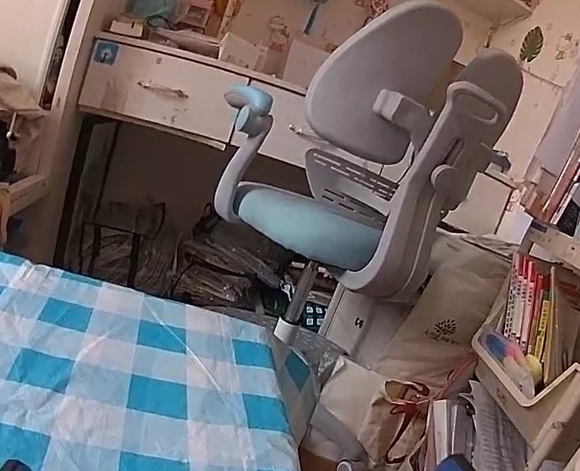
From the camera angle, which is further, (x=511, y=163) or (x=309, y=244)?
(x=511, y=163)

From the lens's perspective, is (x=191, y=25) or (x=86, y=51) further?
(x=191, y=25)

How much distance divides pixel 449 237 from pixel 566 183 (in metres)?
0.280

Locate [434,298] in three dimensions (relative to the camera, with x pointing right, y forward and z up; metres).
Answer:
(0.296, 0.965, -0.119)

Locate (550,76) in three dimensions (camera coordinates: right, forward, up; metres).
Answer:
(0.816, 1.330, 0.527)

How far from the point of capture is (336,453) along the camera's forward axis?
3.546 feet

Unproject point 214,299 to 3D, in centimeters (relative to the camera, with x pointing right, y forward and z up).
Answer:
(-24.1, 155.2, -20.3)

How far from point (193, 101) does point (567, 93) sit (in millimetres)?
867

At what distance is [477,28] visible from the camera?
173.2cm

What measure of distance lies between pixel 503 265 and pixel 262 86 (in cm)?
71.6

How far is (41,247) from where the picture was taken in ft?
4.157

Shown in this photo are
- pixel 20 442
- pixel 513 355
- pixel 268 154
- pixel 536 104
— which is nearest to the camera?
pixel 20 442

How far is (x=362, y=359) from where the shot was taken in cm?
112.6

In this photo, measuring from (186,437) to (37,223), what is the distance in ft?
3.385

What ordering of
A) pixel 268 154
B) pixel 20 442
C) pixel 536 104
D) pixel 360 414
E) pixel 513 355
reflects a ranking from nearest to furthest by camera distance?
pixel 20 442 < pixel 513 355 < pixel 360 414 < pixel 268 154 < pixel 536 104

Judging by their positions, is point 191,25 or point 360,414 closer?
point 360,414

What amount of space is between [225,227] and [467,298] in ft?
3.106

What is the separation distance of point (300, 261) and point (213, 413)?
1.337 metres

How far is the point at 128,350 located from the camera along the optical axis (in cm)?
46.9

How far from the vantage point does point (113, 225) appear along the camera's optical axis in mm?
1492

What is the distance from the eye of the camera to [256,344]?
57.5cm

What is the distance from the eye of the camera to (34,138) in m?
1.070

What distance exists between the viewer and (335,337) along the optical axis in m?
1.371
